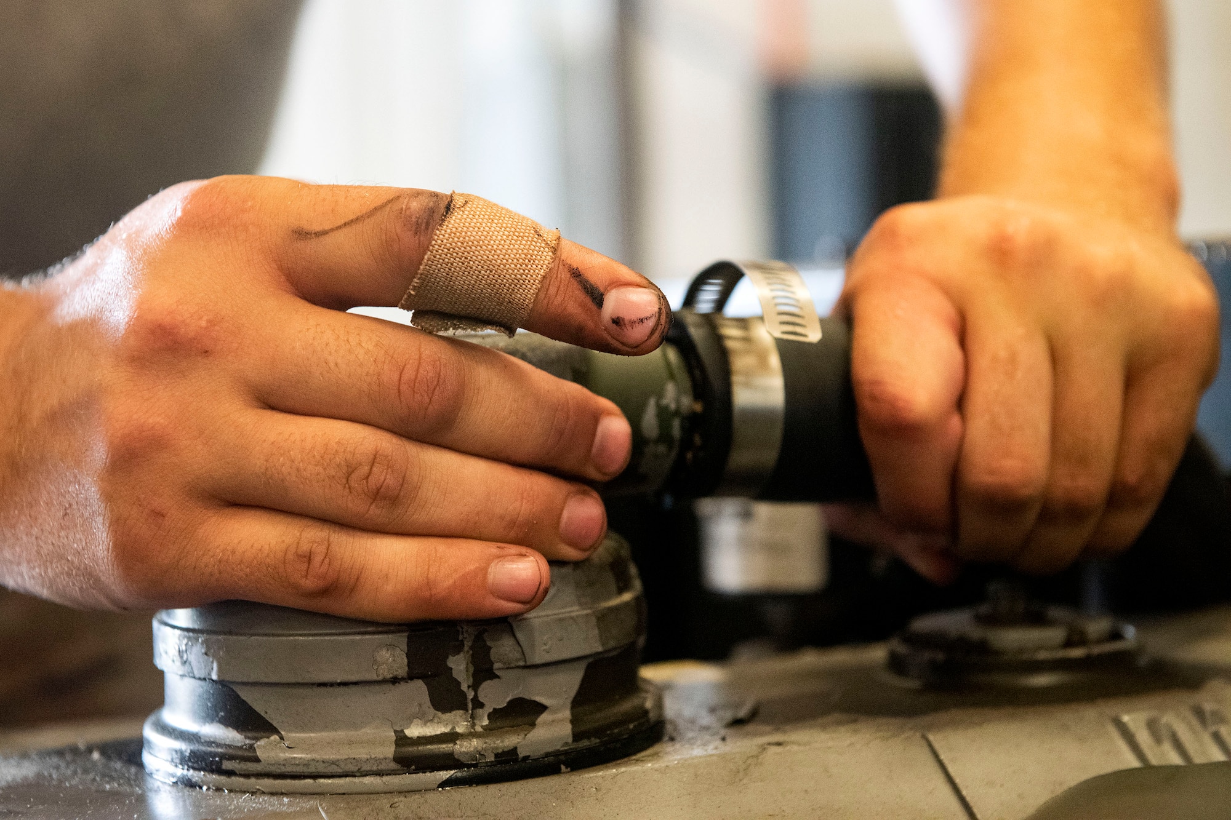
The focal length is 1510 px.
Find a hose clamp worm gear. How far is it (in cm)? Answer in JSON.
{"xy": [751, 360], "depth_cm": 33.8}
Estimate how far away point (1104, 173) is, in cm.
40.6
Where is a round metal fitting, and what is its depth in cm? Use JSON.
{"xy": [405, 691], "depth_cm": 29.5}
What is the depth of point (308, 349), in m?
0.291
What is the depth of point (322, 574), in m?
0.290
